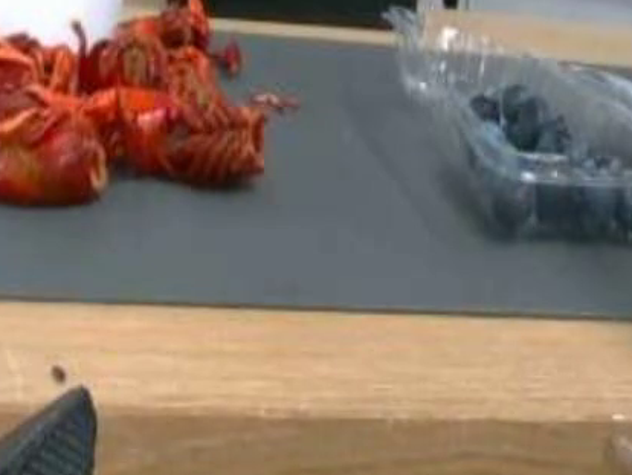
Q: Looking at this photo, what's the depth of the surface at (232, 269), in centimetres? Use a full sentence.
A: Seen from the camera, the surface at (232, 269) lies at a depth of 27 centimetres.
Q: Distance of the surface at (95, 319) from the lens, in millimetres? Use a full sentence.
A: The surface at (95, 319) appears at a camera distance of 238 millimetres.
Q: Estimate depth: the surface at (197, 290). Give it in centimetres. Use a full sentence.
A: The z-distance from the camera to the surface at (197, 290) is 26 centimetres.
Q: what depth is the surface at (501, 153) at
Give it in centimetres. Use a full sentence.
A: The distance between the lens and the surface at (501, 153) is 30 centimetres.
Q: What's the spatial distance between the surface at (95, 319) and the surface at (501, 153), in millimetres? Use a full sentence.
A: A straight line from the surface at (95, 319) to the surface at (501, 153) would be 161 millimetres long.
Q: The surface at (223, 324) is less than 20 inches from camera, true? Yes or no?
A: yes
